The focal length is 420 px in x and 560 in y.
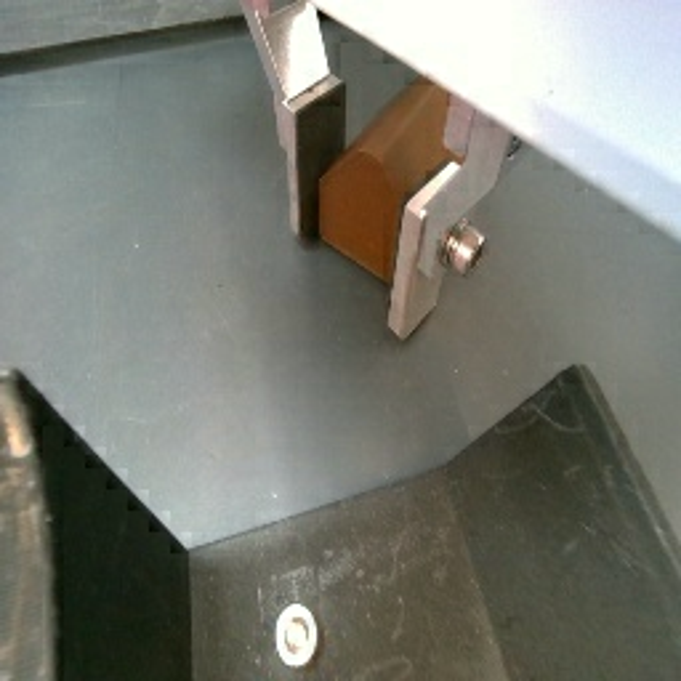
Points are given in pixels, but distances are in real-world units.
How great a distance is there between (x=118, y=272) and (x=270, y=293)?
0.194ft

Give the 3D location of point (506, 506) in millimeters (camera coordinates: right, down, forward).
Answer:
(42, 30, 100)

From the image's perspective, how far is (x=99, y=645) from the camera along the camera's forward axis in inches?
2.32

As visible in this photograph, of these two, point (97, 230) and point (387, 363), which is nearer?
point (387, 363)

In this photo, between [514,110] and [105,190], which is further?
[105,190]

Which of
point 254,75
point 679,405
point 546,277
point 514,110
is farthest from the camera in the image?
point 254,75

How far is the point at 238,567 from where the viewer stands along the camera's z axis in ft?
0.34

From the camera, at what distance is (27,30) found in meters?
0.21

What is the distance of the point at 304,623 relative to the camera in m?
0.09

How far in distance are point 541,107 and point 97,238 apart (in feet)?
0.53

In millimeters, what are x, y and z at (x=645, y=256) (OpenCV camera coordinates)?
(118, -25, 155)

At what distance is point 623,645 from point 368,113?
17.6cm

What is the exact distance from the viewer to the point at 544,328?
0.467 feet

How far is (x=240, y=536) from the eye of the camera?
0.357ft

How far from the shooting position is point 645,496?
80 millimetres

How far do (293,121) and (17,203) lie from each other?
0.13m

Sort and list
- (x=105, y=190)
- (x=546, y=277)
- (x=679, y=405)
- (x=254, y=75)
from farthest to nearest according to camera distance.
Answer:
(x=254, y=75) > (x=105, y=190) > (x=546, y=277) > (x=679, y=405)

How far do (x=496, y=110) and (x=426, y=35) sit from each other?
0.02 metres

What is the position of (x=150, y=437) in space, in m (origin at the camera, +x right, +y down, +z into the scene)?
(-0.056, 0.022, 0.128)

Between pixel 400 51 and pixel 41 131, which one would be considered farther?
pixel 41 131

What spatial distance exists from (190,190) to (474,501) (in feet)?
0.47

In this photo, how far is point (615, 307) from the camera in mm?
146

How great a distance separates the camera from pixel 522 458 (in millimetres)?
99
